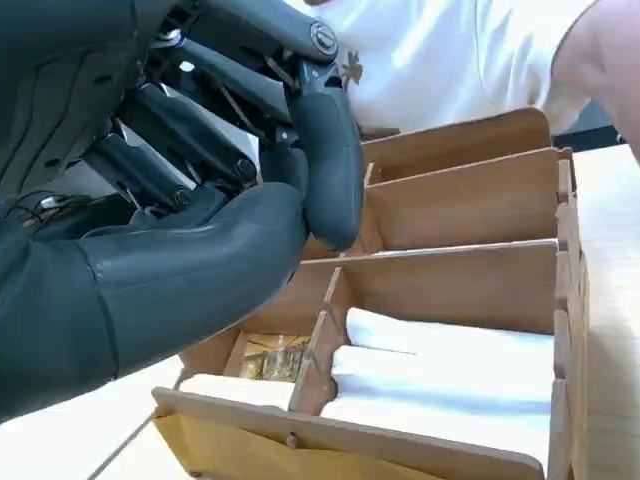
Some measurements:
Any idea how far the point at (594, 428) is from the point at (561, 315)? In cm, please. 9.8 cm
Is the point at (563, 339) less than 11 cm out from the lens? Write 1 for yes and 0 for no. 0
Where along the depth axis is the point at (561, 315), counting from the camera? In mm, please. 150 mm
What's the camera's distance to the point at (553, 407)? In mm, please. 133 mm
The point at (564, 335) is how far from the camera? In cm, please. 14.5 cm
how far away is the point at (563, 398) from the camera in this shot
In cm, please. 13.4 cm
